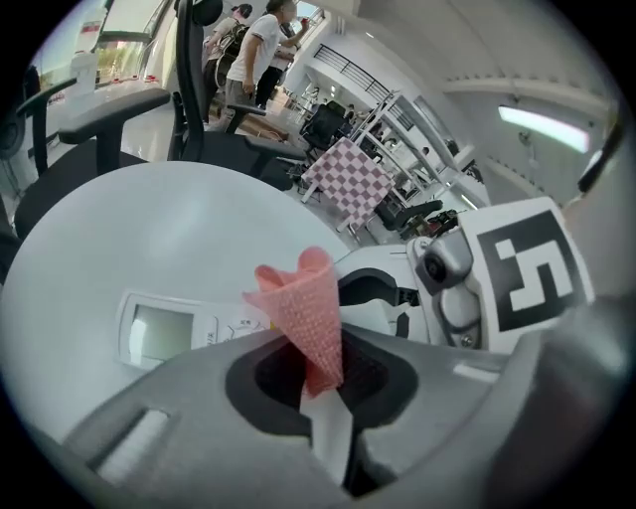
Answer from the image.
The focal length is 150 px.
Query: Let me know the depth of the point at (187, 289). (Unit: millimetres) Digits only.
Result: 105
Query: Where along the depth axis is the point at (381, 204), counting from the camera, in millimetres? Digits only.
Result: 1437
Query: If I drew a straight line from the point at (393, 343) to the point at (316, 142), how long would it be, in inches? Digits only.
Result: 100.4
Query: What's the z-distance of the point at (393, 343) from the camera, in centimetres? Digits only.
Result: 6.6
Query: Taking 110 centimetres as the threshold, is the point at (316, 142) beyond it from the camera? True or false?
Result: True.
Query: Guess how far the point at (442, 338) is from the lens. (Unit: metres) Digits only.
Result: 0.067
